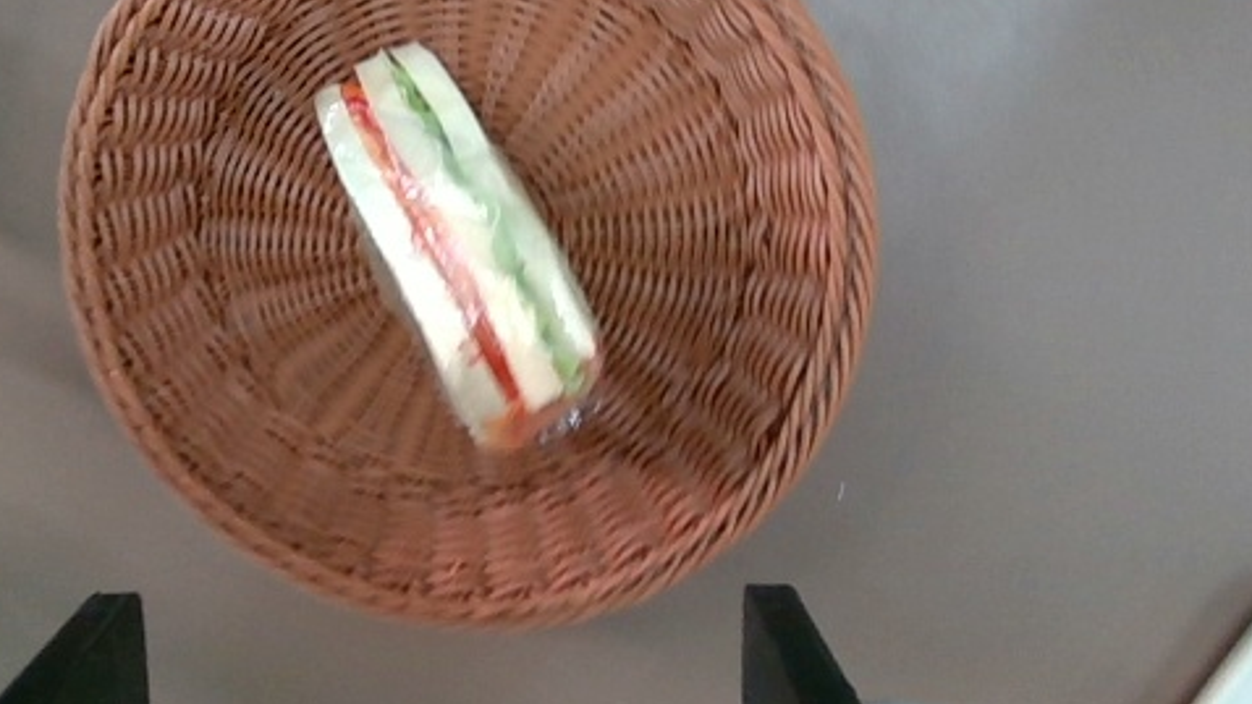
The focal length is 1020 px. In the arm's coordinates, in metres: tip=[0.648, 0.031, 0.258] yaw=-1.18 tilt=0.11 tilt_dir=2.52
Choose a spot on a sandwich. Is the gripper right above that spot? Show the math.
Sandwich: pixel (459, 247)
Where the gripper would land: (515, 299)
Error right in the image ≈ -0.019 m
Error up in the image ≈ 0.012 m
Image right, in the arm's axes = (cos(yaw), sin(yaw)) = (cos(-1.18), sin(-1.18)) = (0.381, -0.925)
Image up, in the arm's axes = (-sin(yaw), cos(yaw)) = (0.925, 0.381)
Move = error right · image right + error up · image up = -0.019 · (0.381, -0.925) + 0.012 · (0.925, 0.381) = (0.004, 0.022) m
Target = tip + move = (0.648, 0.031) + (0.004, 0.022) = (0.652, 0.053) m
Distance to move = √(0.004² + 0.022²) = 0.022 m
Lined up (within 0.02 m)? 0.022 ≥ 0.02, so no
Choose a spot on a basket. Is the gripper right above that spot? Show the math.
Basket: pixel (195, 61)
Where the gripper would land: (515, 299)
Error right in the image ≈ -0.128 m
Error up in the image ≈ 0.067 m
Image right, in the arm's axes = (cos(yaw), sin(yaw)) = (cos(-1.18), sin(-1.18)) = (0.381, -0.925)
Image up, in the arm's axes = (-sin(yaw), cos(yaw)) = (0.925, 0.381)
Move = error right · image right + error up · image up = -0.128 · (0.381, -0.925) + 0.067 · (0.925, 0.381) = (0.013, 0.144) m
Target = tip + move = (0.648, 0.031) + (0.013, 0.144) = (0.661, 0.175) m
Distance to move = √(0.013² + 0.144²) = 0.145 m
Lined up (within 0.02 m)? 0.145 ≥ 0.02, so no
